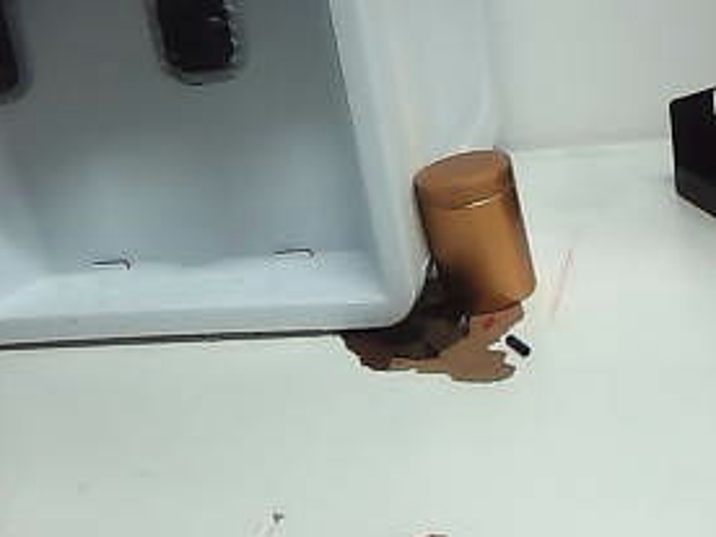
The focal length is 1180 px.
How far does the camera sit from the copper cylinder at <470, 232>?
549 millimeters

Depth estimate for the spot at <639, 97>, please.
738 millimeters

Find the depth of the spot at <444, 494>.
433 millimeters

